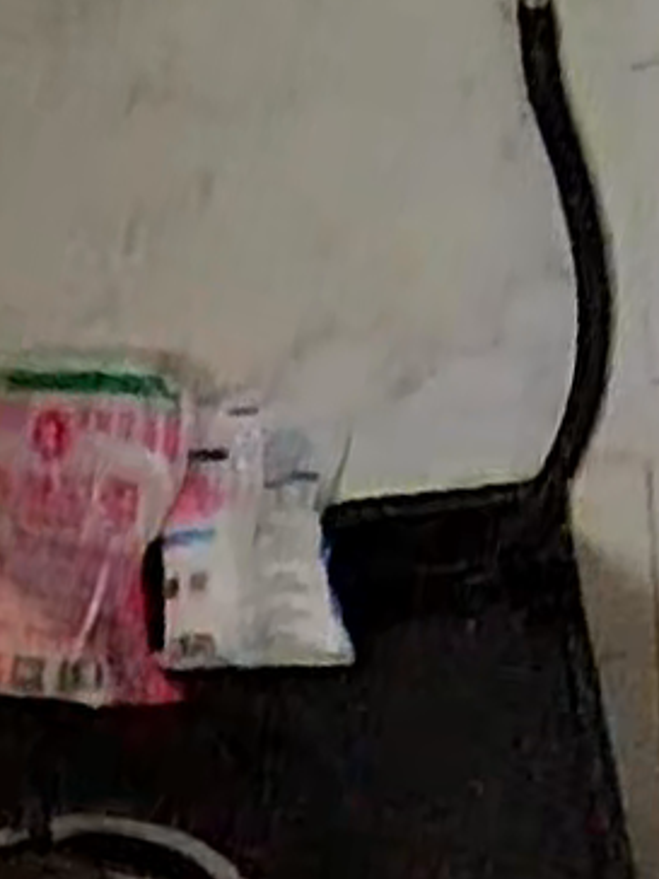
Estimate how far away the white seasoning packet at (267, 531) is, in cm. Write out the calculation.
Endpoints: (249, 395), (249, 668)
True size ≈ 16.7 cm
Size in pixels = 668 - 395 = 273 px
Focal length ≈ 1710 px
Distance from the camera = focal length × true size / size in pixels = 1710 × 16.7 / 273 = 104.6 cm
